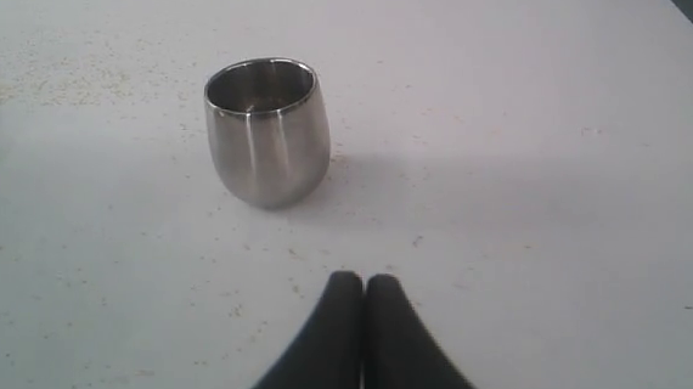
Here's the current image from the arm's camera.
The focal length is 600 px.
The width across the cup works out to 0.075 m.
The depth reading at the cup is 0.353 m.
